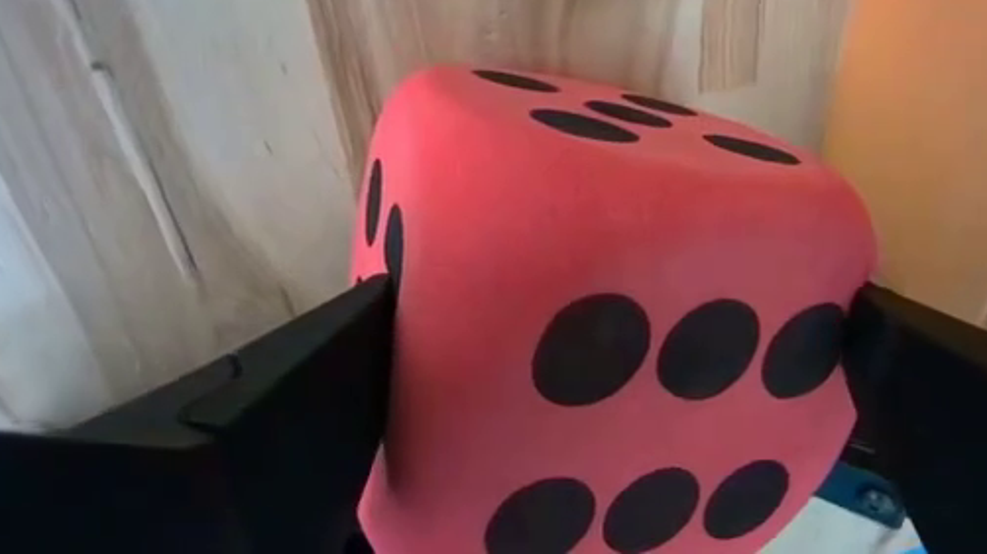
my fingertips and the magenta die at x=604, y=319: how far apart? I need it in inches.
1.2 in
